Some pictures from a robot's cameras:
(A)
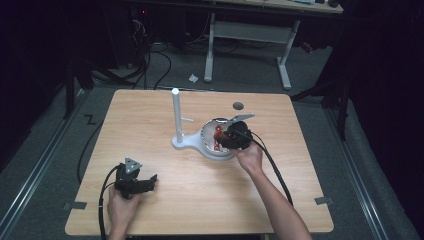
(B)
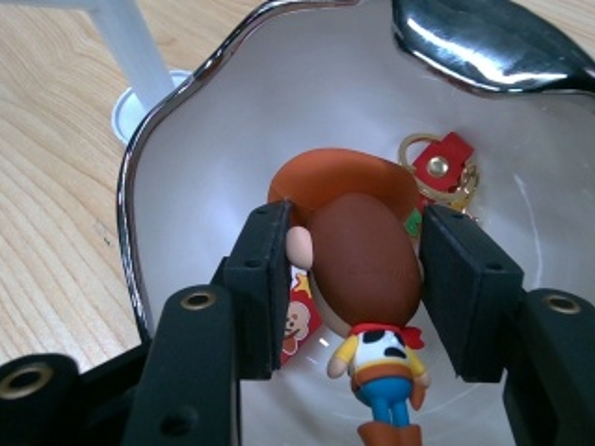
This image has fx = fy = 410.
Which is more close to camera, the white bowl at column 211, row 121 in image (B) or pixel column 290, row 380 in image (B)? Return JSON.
{"value": "white bowl at column 211, row 121 in image (B)"}

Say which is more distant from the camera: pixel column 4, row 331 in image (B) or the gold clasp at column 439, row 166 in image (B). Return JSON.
{"value": "pixel column 4, row 331 in image (B)"}

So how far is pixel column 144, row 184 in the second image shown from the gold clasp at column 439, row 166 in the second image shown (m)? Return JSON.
{"value_m": 0.101}

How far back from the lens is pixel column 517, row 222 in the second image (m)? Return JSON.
{"value_m": 0.134}

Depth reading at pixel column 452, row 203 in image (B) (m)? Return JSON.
{"value_m": 0.146}

